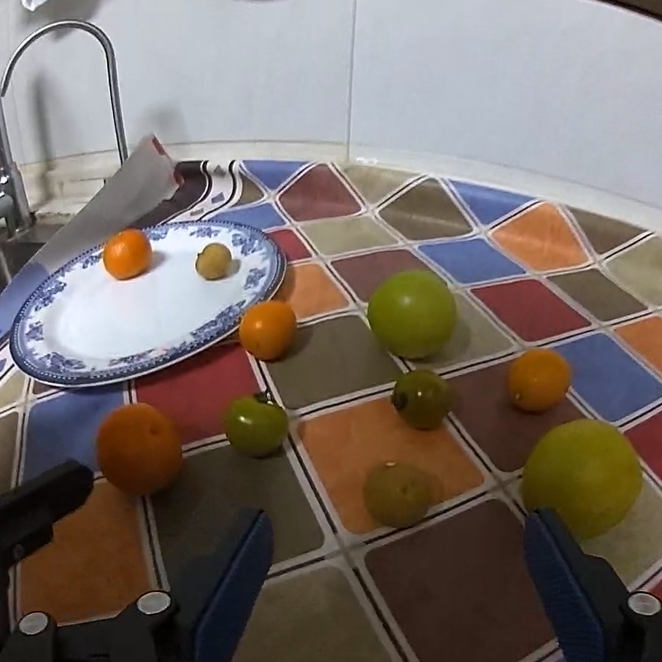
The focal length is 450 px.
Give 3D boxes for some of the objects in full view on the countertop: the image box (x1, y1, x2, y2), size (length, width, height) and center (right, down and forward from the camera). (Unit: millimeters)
- small green fruit: [223, 393, 289, 458], [28, 20, 24], [-35, 46, 202] mm
- small green fruit: [391, 369, 453, 431], [27, 18, 24], [43, 36, 211] mm

